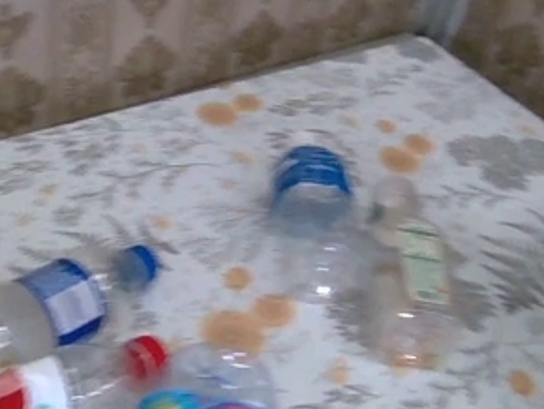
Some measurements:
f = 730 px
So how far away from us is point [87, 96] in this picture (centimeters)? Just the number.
68.7
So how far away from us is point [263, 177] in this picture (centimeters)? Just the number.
65.7
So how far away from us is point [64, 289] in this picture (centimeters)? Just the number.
44.5
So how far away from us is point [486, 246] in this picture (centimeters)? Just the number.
64.9
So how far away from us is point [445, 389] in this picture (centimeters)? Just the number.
52.3
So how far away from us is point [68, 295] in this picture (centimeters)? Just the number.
44.3
